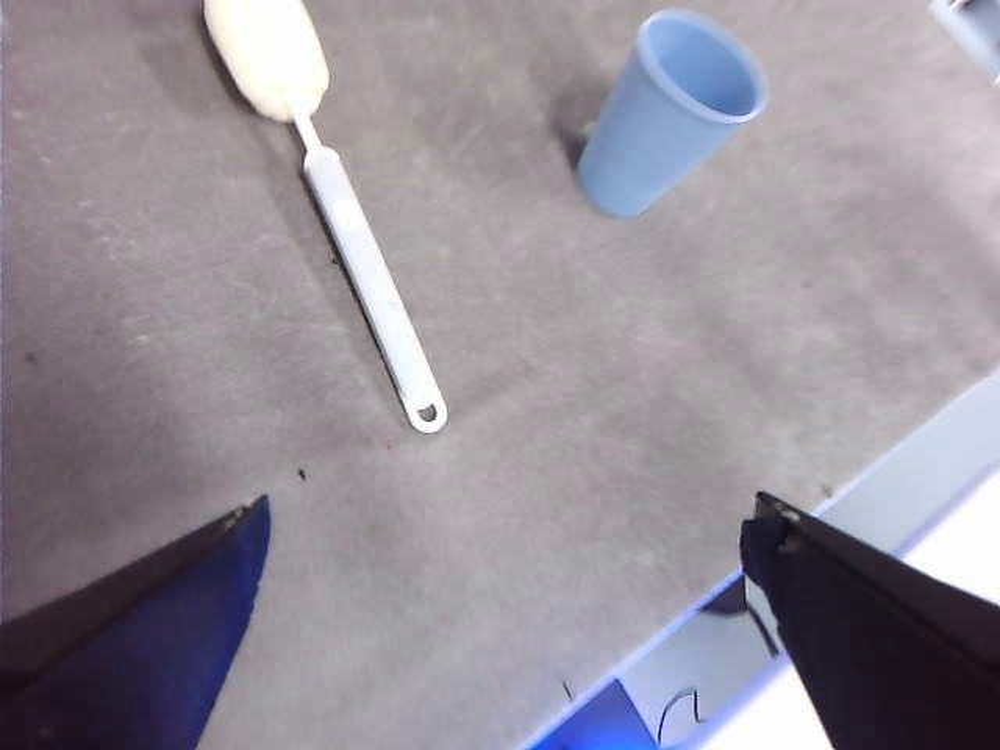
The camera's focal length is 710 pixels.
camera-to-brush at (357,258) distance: 37cm
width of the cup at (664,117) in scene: 7cm
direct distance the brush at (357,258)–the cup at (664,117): 19cm
